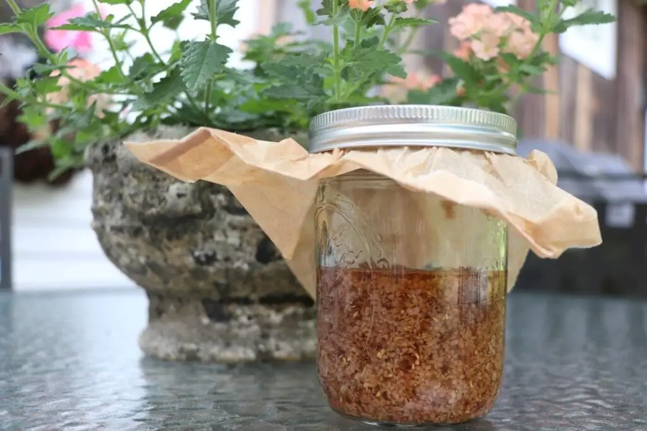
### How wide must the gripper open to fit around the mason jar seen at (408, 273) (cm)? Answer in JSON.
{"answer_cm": 8}

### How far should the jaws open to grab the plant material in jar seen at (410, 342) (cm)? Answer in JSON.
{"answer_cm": 8}

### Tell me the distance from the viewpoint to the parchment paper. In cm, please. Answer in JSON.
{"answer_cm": 36}

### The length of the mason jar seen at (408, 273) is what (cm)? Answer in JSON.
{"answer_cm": 14}

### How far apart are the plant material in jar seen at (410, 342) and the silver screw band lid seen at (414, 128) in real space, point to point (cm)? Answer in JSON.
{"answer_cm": 9}

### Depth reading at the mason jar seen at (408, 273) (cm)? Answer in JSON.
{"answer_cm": 39}

